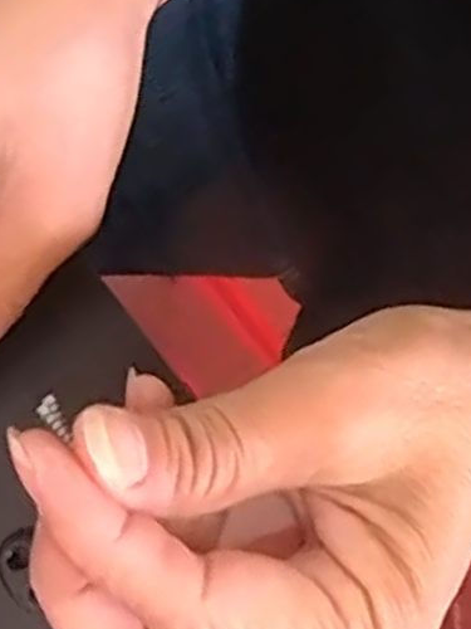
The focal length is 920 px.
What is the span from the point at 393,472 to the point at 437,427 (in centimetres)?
1.3

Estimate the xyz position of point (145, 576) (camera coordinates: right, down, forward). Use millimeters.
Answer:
(-16, 46, 163)

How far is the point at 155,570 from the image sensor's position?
16.3cm

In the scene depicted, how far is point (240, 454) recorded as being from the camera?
0.179 meters

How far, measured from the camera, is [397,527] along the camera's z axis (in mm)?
181

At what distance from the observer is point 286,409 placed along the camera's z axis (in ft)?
0.593

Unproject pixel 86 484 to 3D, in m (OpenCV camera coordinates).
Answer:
(-0.026, 0.030, 0.162)

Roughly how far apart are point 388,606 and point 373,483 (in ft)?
0.078

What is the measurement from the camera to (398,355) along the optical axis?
18.9 centimetres

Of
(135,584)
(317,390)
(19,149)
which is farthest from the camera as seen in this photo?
(19,149)

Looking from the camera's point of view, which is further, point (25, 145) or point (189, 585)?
point (25, 145)

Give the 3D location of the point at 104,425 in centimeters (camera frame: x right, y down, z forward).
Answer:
(-2.4, 2.0, 16.7)

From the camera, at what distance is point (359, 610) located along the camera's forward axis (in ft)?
0.566

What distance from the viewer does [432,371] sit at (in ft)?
0.625

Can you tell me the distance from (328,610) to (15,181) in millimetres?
113

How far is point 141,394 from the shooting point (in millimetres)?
206

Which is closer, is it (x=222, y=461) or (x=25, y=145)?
(x=222, y=461)

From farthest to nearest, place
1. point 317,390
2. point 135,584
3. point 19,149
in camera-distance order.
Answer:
point 19,149 → point 317,390 → point 135,584

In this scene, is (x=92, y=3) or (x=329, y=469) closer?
(x=329, y=469)

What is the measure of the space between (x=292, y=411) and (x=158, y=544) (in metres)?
0.036

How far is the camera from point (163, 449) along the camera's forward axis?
0.176 meters

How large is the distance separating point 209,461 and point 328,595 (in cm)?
3.3
